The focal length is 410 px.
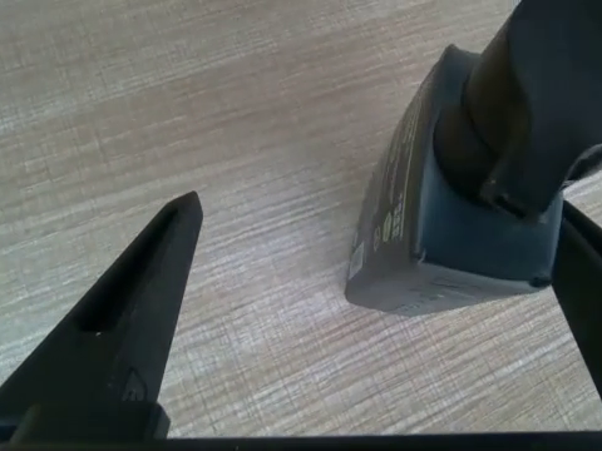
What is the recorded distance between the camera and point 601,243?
0.088 metres

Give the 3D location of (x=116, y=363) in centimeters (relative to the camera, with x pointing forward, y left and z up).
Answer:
(7.1, 3.1, -2.3)

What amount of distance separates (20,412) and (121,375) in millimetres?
14

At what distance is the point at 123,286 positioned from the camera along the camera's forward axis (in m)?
0.087

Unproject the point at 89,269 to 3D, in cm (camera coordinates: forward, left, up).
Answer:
(19.9, 9.9, -2.1)

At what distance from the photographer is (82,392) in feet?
0.216

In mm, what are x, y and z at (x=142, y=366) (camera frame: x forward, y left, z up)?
(82, 31, -28)

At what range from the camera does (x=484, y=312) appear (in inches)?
8.00

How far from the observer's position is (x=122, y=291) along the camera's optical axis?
0.284 feet

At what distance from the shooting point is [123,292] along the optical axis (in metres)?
0.087

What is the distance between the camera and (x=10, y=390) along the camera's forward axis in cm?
6.7

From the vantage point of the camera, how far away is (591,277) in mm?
85

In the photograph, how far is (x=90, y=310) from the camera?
0.264 ft
